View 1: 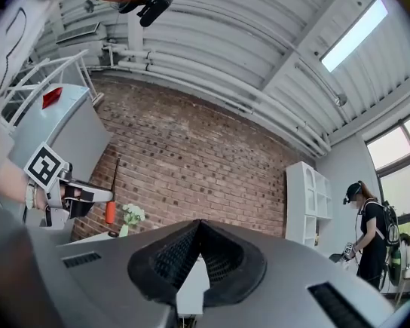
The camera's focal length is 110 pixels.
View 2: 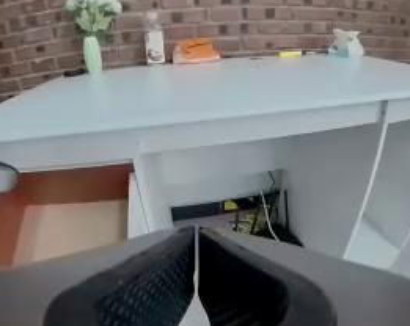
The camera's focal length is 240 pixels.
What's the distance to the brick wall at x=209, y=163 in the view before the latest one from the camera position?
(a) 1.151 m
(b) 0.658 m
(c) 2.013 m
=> (a) 1.151 m
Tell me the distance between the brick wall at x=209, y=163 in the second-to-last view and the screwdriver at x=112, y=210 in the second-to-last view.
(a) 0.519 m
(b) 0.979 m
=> (b) 0.979 m
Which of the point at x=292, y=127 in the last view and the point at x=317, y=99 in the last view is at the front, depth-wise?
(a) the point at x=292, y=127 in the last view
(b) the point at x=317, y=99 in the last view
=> (b) the point at x=317, y=99 in the last view
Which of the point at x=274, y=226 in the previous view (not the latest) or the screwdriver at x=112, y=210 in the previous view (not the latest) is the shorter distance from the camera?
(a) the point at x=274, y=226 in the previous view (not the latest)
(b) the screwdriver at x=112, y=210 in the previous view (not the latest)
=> (b) the screwdriver at x=112, y=210 in the previous view (not the latest)
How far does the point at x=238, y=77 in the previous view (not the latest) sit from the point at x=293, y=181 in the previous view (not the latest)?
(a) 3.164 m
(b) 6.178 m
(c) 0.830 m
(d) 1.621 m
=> (d) 1.621 m
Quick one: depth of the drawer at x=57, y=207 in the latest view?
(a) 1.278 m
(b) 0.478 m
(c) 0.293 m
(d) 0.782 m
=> (b) 0.478 m
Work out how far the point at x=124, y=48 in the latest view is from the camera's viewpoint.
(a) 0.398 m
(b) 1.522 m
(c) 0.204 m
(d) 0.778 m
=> (d) 0.778 m
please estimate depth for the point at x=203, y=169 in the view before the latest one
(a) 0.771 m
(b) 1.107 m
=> (b) 1.107 m
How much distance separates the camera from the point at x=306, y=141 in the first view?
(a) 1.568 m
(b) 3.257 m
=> (a) 1.568 m
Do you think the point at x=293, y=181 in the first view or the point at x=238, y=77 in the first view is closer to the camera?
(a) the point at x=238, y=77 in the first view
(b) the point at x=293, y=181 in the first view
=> (b) the point at x=293, y=181 in the first view
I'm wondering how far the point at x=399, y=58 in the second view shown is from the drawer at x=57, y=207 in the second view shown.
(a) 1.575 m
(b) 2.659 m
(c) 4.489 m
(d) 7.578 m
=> (a) 1.575 m
